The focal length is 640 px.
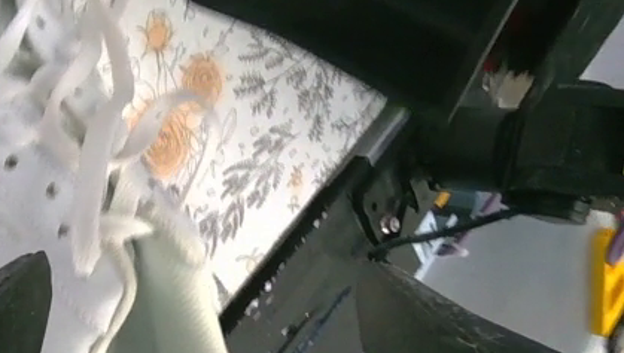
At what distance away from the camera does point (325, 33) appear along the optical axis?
0.172m

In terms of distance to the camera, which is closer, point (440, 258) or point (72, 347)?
point (72, 347)

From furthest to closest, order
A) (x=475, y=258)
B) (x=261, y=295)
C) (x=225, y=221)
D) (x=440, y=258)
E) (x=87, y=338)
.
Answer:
(x=475, y=258)
(x=440, y=258)
(x=261, y=295)
(x=225, y=221)
(x=87, y=338)

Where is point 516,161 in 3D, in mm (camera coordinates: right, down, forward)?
(131, -9, 444)

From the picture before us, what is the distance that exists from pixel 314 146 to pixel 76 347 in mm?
258

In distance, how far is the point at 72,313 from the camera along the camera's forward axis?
0.603 ft

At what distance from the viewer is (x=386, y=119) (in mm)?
484

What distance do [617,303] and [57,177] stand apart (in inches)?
34.16

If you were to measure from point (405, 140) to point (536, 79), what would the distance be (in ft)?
1.064

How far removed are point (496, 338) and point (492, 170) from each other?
0.381 metres

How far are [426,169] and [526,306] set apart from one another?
0.930 ft

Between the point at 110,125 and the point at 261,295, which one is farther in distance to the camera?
the point at 261,295

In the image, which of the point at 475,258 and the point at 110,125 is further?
the point at 475,258

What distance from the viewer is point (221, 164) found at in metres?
0.365

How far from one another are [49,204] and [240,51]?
0.671ft

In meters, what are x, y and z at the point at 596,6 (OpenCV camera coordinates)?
(0.060, -0.037, 0.150)

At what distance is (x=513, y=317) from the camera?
684 millimetres

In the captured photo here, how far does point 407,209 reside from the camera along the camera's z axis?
1.618 ft

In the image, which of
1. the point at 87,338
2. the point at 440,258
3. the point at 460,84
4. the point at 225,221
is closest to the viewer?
the point at 460,84

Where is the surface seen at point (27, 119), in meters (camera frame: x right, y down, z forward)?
(-0.085, -0.017, 0.182)

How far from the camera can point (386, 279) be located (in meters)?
0.133

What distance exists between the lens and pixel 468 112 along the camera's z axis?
49.0 centimetres

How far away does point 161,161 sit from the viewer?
33.2 cm
